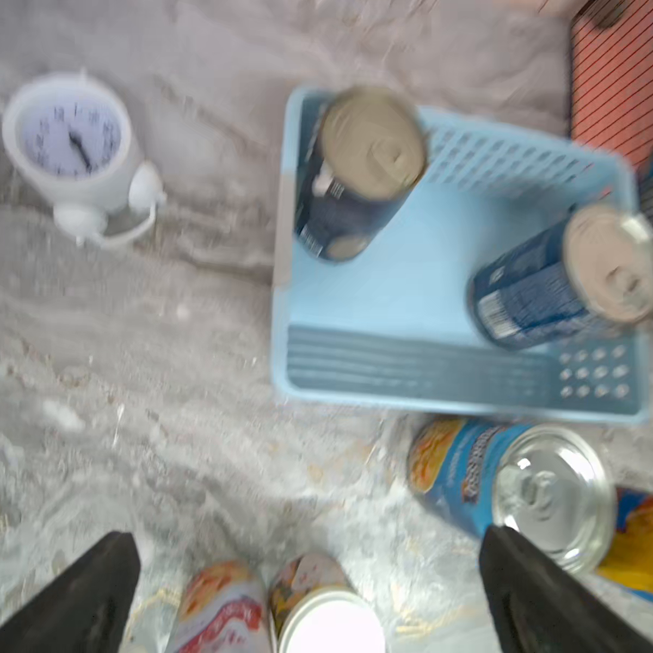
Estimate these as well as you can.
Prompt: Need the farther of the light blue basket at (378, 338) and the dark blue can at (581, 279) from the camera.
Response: The light blue basket

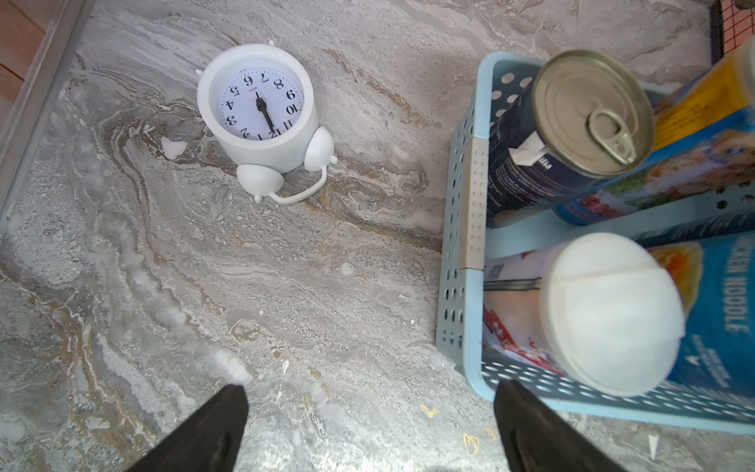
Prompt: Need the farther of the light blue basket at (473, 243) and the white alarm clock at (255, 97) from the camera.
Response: The white alarm clock

